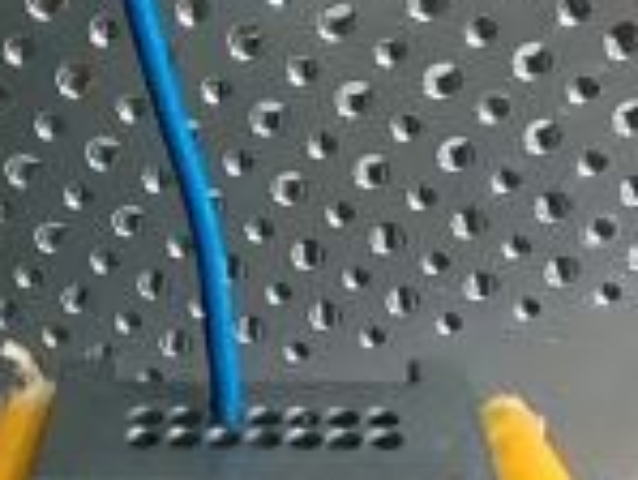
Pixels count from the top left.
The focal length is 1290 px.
<question>Can you tell me which is farther away, the spot at (550, 15) or the spot at (383, 293)?
a: the spot at (550, 15) b: the spot at (383, 293)</question>
<answer>b</answer>
<question>Can you tell me which is farther away, the spot at (571, 45) or the spot at (507, 357)?
a: the spot at (571, 45) b: the spot at (507, 357)</question>
<answer>b</answer>
<question>how far is the spot at (36, 160) from the spot at (571, 45) in real life
a: 4.9 inches b: 11.5 inches c: 7.5 inches d: 17.5 inches</question>
<answer>a</answer>
<question>Compute the norm of the vector from the spot at (507, 357) to the spot at (550, 15).
a: 3.9 inches b: 7.4 inches</question>
<answer>a</answer>
<question>Could you tell me how far apart the spot at (306, 130) and the spot at (6, 276) really are?
a: 3.4 inches b: 7.4 inches c: 5.0 inches</question>
<answer>a</answer>
<question>What is the distance between the camera and the spot at (6, 276)?
a: 19.0 inches b: 12.6 inches</question>
<answer>b</answer>
<question>Distance of the spot at (36, 160) from the lens?
a: 11.8 inches b: 7.9 inches</question>
<answer>a</answer>
<question>What depth would a depth sensor at the camera report for the spot at (306, 130)?
a: 6.8 inches b: 11.8 inches</question>
<answer>b</answer>
